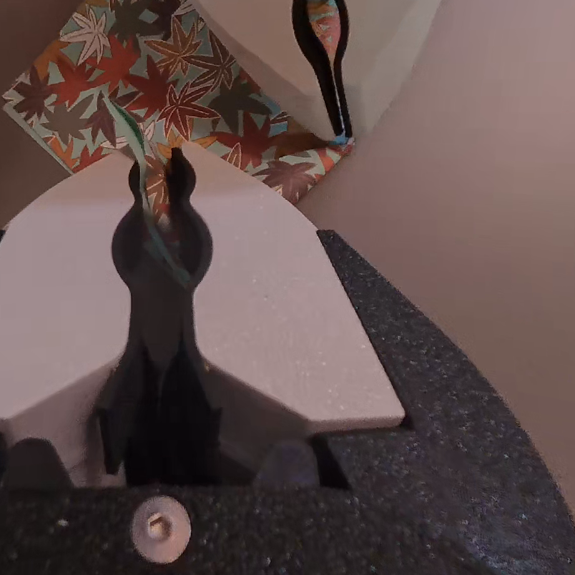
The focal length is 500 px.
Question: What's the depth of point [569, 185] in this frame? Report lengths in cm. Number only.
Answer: 14.0

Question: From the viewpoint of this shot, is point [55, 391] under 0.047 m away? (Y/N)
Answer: N

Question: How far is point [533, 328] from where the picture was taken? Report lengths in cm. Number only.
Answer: 13.9

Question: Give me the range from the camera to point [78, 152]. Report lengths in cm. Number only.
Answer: 14.0

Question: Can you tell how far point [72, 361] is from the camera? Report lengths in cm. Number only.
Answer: 6.9

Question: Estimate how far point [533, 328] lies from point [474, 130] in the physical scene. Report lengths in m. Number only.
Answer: 0.050

